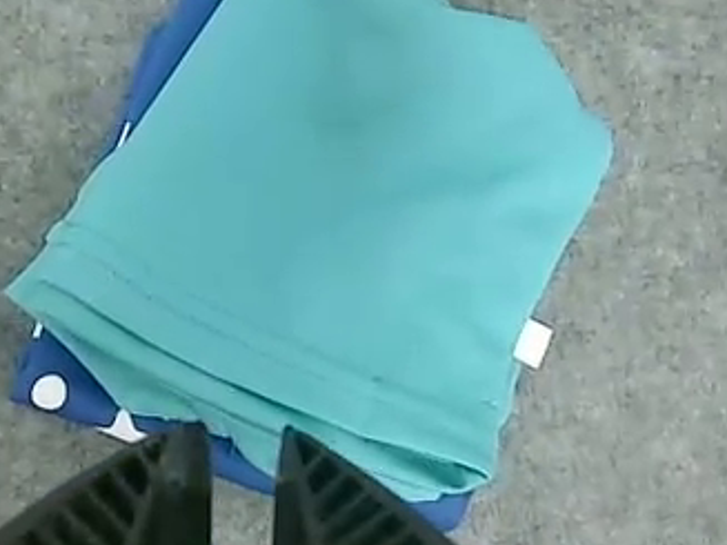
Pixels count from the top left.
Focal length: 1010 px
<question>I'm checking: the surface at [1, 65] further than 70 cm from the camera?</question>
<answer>No.</answer>
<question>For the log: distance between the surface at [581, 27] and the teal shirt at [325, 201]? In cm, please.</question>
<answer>15.1</answer>
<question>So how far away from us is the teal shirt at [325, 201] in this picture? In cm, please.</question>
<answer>30.3</answer>
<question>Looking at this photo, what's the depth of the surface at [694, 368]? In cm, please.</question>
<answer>40.6</answer>
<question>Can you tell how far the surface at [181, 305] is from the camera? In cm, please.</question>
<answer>27.8</answer>
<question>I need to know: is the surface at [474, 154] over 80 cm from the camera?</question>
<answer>No.</answer>
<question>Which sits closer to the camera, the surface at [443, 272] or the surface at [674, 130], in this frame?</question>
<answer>surface at [443, 272]</answer>
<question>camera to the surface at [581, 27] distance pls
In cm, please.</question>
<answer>39.8</answer>
